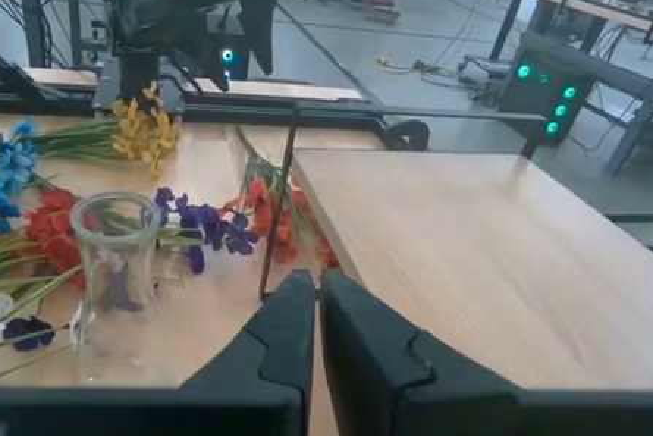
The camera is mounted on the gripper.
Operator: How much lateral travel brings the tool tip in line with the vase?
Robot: left by 12 cm
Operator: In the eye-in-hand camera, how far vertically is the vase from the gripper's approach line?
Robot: down by 16 cm
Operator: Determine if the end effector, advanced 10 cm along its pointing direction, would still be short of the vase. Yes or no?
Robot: yes
